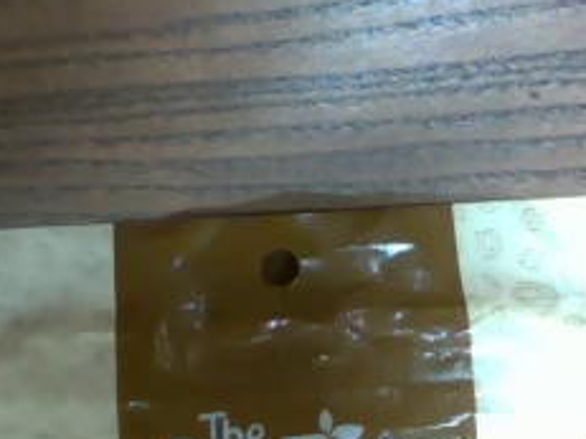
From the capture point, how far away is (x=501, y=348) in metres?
0.170

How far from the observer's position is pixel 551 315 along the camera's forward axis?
17.3 centimetres

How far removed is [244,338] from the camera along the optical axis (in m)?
0.167

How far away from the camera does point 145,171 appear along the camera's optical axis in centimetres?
16.8

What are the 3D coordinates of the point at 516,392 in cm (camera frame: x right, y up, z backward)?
(4.2, -3.3, -16.9)

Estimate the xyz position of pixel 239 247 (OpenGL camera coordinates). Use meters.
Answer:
(-0.011, -0.006, -0.170)

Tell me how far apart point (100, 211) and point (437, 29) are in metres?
0.077

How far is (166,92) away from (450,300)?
0.069m

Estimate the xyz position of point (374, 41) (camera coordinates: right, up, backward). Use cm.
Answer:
(1.5, 3.5, -16.4)

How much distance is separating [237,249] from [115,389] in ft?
0.125

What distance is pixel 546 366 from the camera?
0.171 m

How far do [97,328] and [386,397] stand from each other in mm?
61

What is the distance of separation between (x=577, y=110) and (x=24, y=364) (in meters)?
0.125

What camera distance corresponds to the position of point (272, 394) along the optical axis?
6.49 inches

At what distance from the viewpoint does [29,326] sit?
6.94 inches

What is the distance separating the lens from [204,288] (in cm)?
16.8

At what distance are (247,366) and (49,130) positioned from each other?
0.062 meters

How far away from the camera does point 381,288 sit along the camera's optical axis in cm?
17.0
